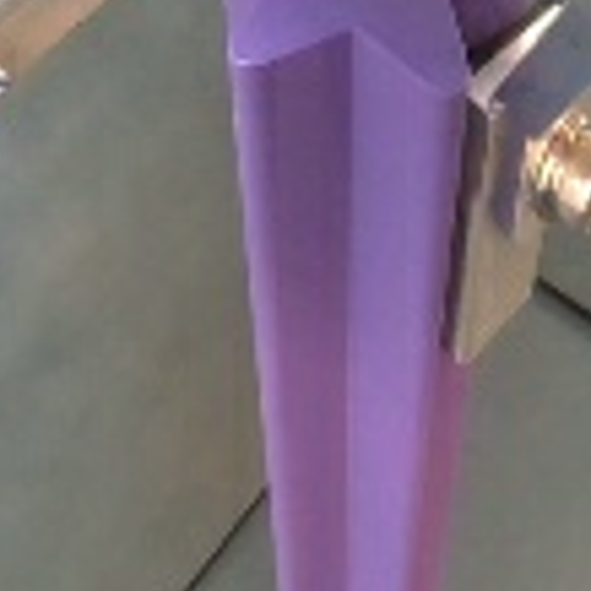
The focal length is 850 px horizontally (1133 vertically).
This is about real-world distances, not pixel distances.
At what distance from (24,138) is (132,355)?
9.6 cm

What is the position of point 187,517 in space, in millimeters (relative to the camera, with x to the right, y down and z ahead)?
(-58, 91, 458)

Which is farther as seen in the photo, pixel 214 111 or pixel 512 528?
pixel 214 111

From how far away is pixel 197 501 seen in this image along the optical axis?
18.16 inches

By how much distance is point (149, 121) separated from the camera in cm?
46.4

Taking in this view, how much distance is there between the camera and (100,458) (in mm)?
438

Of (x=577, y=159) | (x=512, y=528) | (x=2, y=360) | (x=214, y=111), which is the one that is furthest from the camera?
(x=214, y=111)

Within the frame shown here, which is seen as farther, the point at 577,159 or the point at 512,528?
the point at 512,528

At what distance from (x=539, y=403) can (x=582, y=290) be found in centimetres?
6.5

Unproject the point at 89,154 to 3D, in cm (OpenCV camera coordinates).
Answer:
(-10.5, -5.3, 44.8)

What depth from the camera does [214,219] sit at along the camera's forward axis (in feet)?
1.566

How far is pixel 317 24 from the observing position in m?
0.111

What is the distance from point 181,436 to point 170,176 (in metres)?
0.105

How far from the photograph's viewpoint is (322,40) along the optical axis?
109 millimetres

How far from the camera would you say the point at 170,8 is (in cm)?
47.4

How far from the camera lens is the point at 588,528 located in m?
0.443

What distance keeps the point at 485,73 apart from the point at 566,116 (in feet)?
0.038

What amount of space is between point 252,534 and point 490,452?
140 mm

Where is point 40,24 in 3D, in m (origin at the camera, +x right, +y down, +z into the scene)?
(-0.250, -0.199, 0.874)

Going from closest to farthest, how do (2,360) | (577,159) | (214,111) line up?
1. (577,159)
2. (2,360)
3. (214,111)

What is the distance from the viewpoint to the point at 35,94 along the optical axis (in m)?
0.439

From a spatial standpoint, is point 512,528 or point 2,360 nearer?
point 2,360
